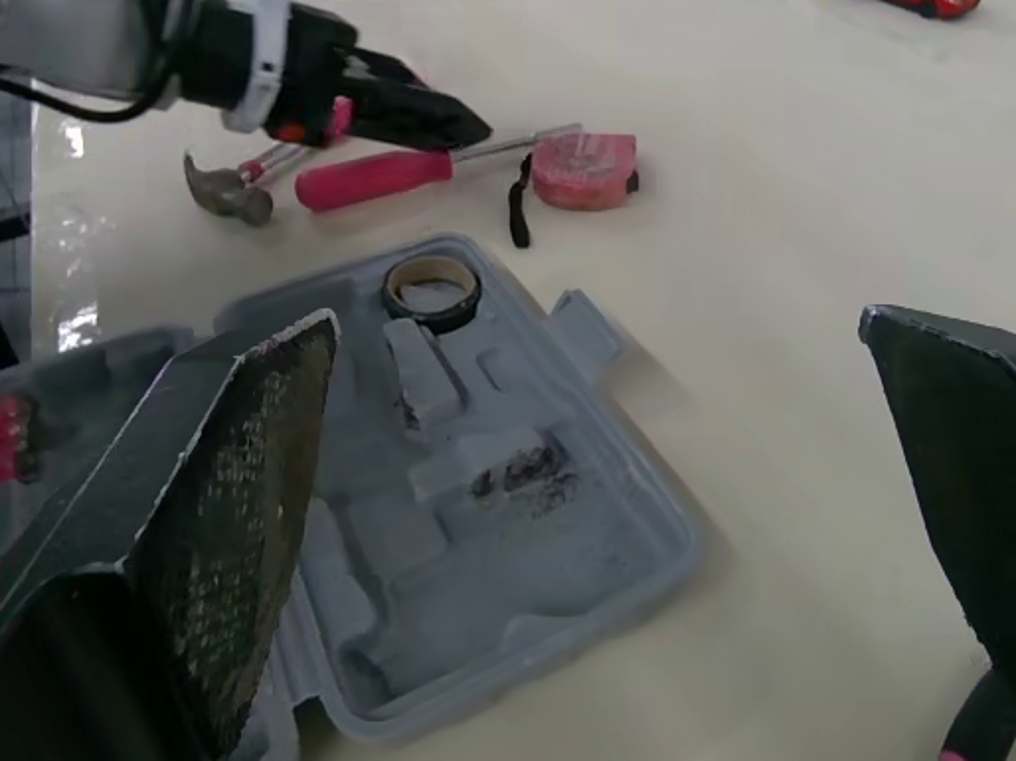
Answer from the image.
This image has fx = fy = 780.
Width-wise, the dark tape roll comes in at 4.4 cm.
